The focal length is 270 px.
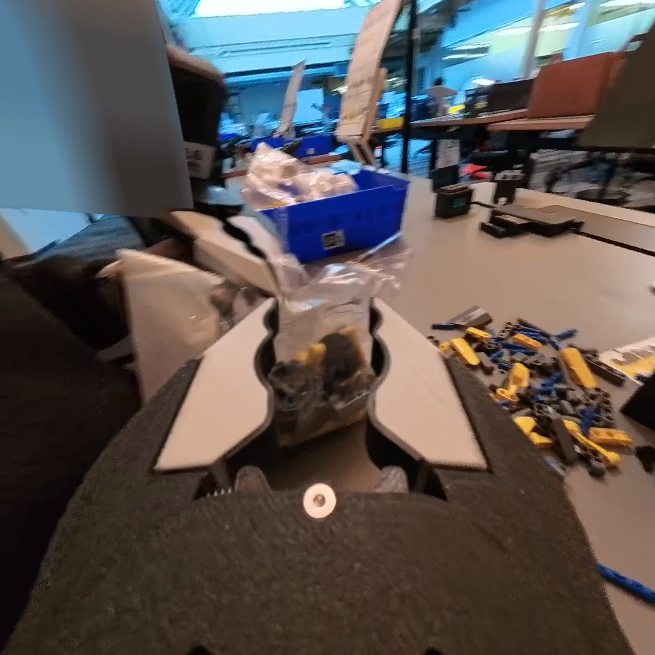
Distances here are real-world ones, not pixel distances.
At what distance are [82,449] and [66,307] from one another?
182 mm

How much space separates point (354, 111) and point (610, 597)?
4.814 ft

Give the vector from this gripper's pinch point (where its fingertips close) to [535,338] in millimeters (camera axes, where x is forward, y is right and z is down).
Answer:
(125, 211, 26)

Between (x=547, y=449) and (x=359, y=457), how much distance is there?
0.13 meters

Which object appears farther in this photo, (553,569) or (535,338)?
(535,338)

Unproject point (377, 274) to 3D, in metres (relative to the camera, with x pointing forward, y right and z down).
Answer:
(0.179, 0.033, -0.035)

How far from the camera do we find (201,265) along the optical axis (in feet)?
0.61

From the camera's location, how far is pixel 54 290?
28.2 cm

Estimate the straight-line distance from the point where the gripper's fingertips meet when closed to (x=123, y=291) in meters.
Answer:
0.25

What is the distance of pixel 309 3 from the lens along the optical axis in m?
4.82

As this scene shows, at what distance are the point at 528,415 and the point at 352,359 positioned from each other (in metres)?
0.15

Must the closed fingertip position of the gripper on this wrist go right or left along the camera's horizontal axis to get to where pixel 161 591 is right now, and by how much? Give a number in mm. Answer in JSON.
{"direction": "left", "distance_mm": 25}

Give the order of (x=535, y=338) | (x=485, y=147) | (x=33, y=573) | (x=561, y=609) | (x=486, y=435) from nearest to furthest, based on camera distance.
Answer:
(x=561, y=609) → (x=486, y=435) → (x=33, y=573) → (x=535, y=338) → (x=485, y=147)

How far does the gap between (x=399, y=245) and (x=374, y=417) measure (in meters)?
0.49

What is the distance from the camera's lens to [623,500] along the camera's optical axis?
16.8 centimetres

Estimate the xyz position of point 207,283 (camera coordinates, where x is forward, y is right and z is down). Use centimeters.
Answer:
(14.3, -6.3, -2.3)

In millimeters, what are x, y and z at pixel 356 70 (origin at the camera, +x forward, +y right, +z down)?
(1160, 122, -1084)

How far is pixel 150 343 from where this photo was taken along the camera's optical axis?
5.32 inches

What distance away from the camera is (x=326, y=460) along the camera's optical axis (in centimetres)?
20.8

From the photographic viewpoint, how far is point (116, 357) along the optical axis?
34.5cm

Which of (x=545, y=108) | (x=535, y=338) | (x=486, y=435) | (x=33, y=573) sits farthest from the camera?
(x=545, y=108)

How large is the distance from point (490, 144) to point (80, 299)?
350.6 centimetres

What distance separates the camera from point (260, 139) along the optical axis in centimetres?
250.6

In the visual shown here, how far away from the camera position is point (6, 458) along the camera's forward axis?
14.9 centimetres

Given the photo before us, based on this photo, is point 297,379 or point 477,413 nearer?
point 477,413

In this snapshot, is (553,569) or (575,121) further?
(575,121)

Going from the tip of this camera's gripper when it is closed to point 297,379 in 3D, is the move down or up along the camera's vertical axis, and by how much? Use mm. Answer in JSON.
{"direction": "down", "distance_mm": 45}
